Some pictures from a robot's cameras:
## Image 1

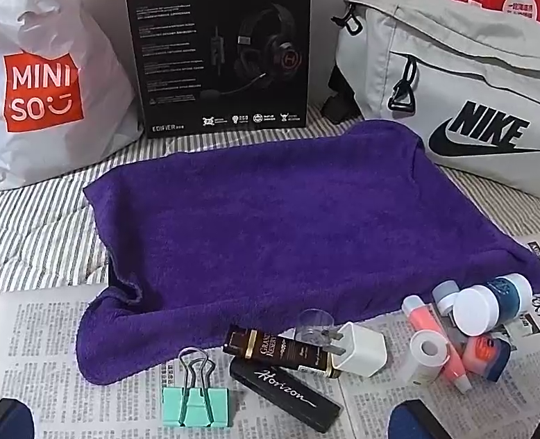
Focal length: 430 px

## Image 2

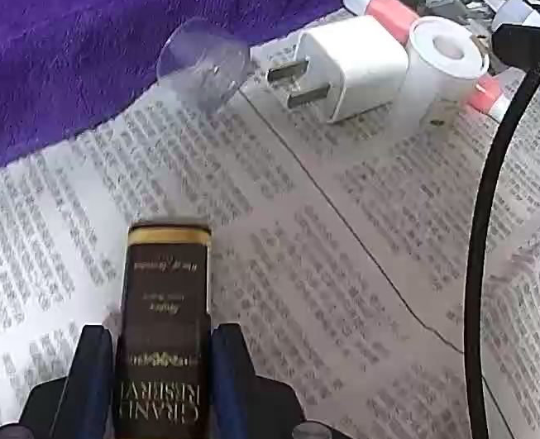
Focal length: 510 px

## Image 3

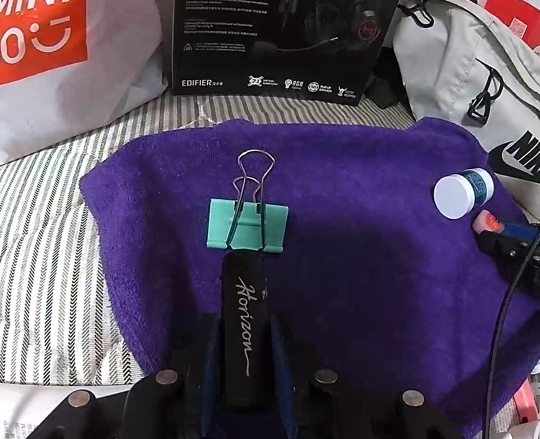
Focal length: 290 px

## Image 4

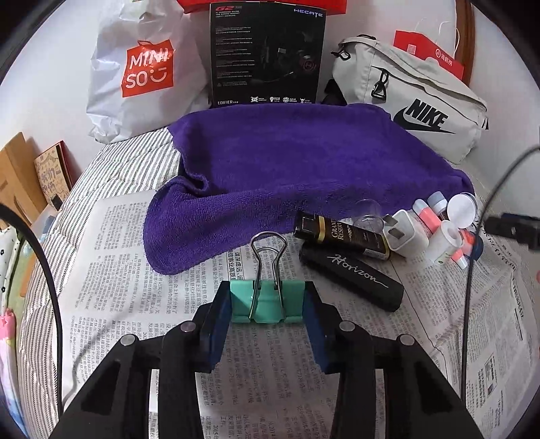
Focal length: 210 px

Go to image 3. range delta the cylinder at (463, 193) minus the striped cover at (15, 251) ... 6.5 centimetres
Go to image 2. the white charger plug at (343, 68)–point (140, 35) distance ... 6.3 centimetres
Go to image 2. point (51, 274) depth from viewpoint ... 12.9 centimetres
